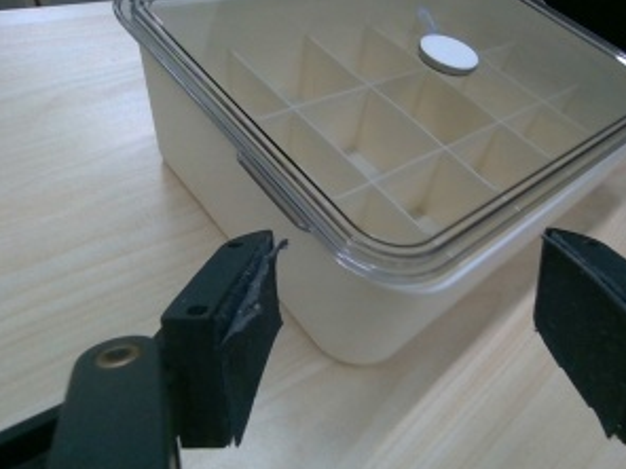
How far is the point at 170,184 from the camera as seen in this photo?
10.40 inches

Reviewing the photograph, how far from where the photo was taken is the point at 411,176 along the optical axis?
24.2cm

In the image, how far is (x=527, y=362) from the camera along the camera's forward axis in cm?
22.8

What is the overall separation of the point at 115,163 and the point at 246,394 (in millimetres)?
222

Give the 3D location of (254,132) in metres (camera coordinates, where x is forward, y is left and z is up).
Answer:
(0.173, 0.021, 0.038)

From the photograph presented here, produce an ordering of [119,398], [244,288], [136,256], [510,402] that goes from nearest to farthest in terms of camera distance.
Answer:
[119,398], [244,288], [510,402], [136,256]

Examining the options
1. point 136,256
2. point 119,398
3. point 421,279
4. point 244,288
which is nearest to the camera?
point 119,398

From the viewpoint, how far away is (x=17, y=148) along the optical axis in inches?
10.39

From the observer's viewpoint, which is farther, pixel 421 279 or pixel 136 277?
pixel 136 277

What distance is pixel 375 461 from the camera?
0.188 metres

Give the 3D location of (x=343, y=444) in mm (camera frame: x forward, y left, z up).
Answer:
(190, -13, -88)

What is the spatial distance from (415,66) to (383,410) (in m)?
0.220

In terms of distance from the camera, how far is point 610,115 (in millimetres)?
307

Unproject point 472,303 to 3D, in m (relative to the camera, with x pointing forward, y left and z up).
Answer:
(0.246, -0.088, -0.038)

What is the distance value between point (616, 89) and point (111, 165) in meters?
0.332

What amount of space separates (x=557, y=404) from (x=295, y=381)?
0.130 m

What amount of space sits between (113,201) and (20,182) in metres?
0.046

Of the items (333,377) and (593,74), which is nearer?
(333,377)

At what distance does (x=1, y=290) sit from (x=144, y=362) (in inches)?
7.15

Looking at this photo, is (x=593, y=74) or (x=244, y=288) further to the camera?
(x=593, y=74)

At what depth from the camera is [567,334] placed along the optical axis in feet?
0.269

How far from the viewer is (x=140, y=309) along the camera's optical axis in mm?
216

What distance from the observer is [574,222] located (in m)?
0.303
